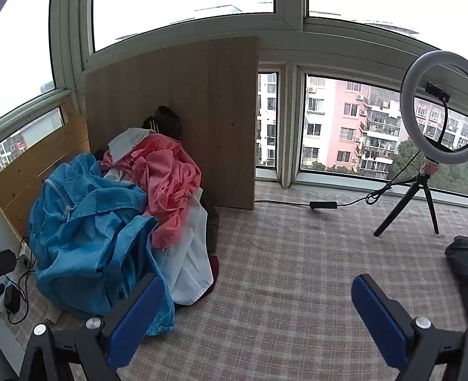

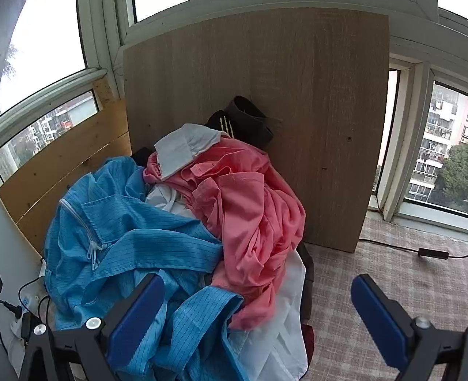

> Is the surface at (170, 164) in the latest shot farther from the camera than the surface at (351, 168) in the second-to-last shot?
No
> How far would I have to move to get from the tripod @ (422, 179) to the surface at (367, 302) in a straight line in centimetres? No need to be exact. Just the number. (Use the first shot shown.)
47
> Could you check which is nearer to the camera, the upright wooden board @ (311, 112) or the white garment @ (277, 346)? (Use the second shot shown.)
white garment
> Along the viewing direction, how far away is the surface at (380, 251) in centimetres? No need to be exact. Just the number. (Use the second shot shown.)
35
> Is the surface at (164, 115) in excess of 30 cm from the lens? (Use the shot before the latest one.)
Yes
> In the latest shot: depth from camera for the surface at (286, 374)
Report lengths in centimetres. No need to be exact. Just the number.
21
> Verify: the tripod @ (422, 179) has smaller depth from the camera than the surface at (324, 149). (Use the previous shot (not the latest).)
Yes
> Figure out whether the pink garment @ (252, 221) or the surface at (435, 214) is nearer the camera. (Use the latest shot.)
pink garment @ (252, 221)
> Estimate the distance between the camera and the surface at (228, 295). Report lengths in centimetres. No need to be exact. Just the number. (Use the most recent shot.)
21
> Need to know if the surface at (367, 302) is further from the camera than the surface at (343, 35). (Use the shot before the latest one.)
No
